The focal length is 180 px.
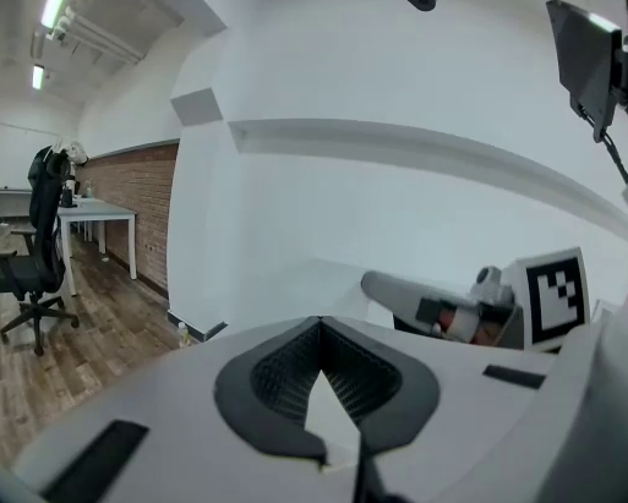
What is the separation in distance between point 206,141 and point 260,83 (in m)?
0.478

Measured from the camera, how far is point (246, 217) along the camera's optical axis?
1143 millimetres

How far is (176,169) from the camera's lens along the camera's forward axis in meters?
1.011

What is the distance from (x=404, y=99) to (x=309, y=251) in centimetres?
95.7

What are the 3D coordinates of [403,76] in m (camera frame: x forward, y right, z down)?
(0.621, 0.448, -0.861)

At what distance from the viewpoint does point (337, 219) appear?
1.006 meters

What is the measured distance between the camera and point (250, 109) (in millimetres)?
848

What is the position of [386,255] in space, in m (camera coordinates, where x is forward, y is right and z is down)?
(0.974, 0.395, 0.025)

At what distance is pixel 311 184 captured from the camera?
1004 mm

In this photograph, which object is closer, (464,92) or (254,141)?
(464,92)

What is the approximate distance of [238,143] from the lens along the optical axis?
1.032m

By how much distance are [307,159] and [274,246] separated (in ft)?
1.837

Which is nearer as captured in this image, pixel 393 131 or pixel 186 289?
pixel 393 131

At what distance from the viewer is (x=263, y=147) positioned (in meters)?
1.031

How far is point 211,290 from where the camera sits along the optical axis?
3.781 ft

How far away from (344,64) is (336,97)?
225 millimetres

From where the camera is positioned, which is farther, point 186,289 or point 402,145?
point 186,289

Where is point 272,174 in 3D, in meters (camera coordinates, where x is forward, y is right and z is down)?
(1.051, -0.258, -0.467)

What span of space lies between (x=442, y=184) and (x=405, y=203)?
0.779 feet

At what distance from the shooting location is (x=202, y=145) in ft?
3.054

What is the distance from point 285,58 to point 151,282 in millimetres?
2261
